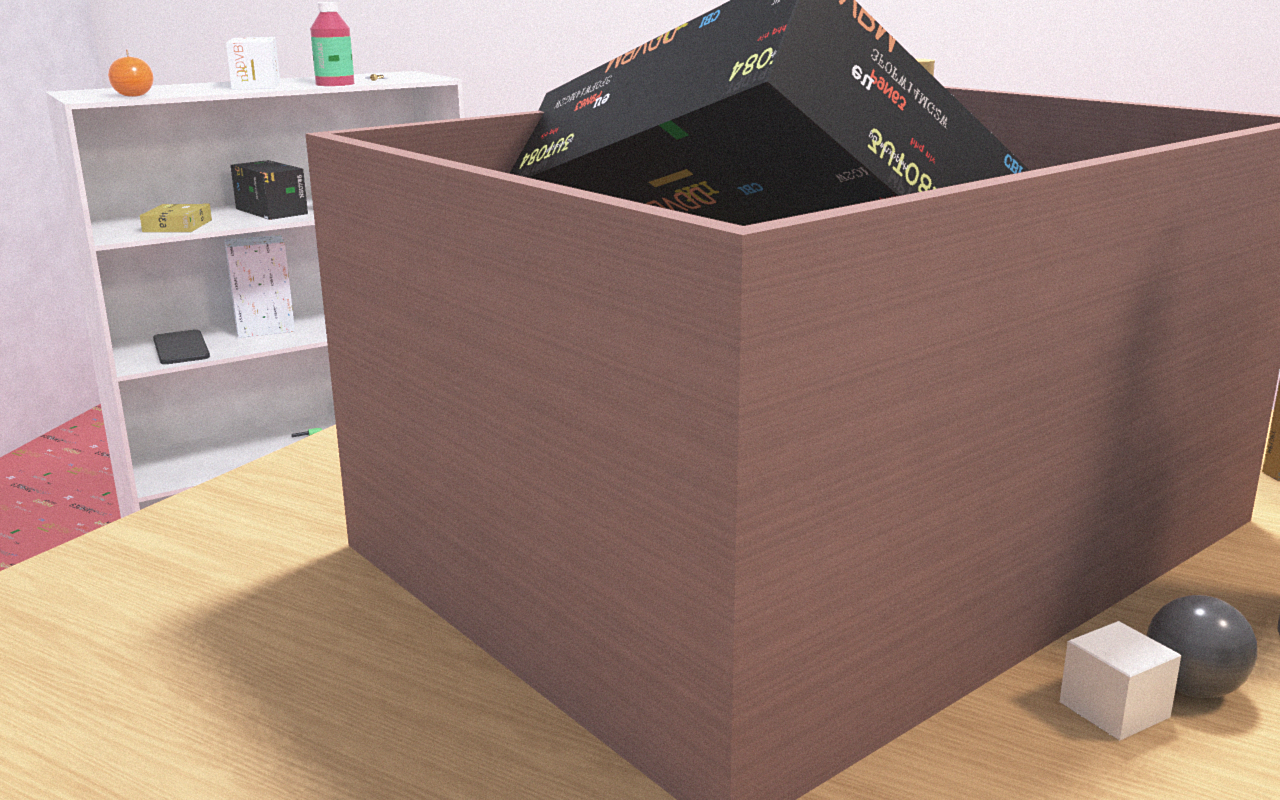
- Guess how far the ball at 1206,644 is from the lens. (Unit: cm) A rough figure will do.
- roughly 48 cm
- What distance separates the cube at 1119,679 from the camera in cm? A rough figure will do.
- roughly 47 cm
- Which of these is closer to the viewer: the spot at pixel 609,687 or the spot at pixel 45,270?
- the spot at pixel 609,687
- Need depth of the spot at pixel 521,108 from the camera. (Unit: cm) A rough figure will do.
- roughly 314 cm
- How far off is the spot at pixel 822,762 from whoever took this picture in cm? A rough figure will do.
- roughly 45 cm
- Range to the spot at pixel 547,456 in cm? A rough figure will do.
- roughly 46 cm
